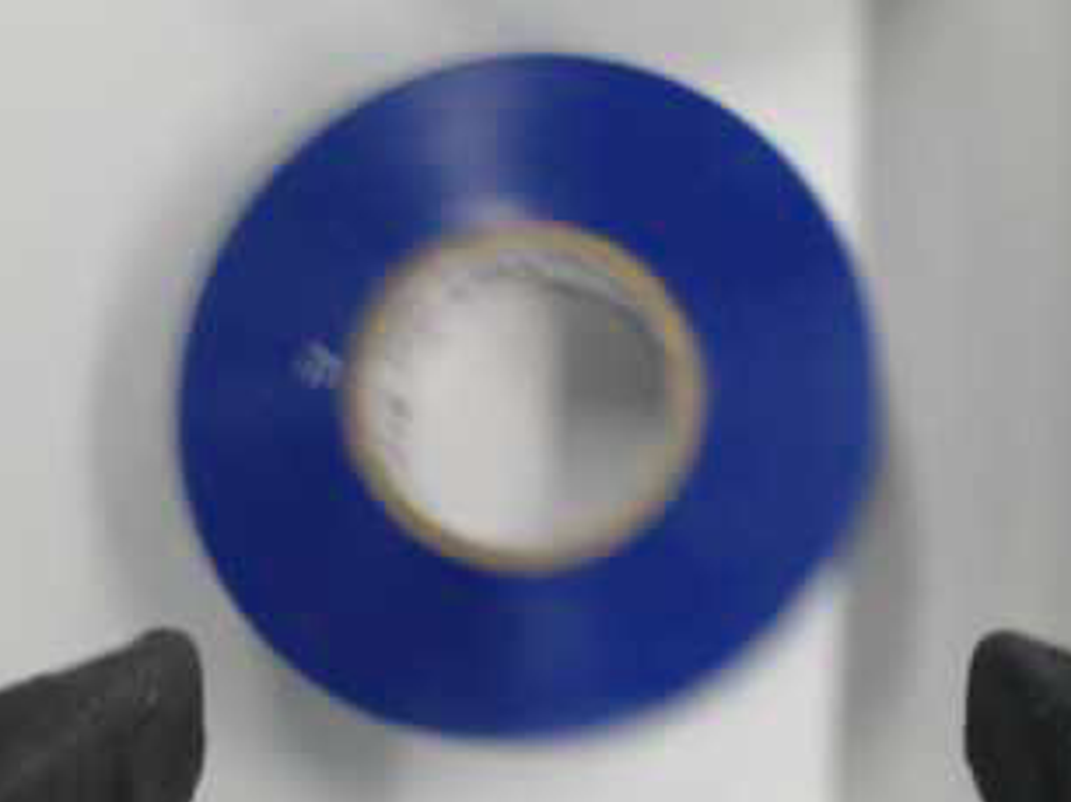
> What distance separates the blue roll near column 432, row 632 from the camera in centimeters?
Approx. 23.1 cm.
> What's the blue roll near column 432, row 632's width in centimeters?
Approx. 7.3 cm.
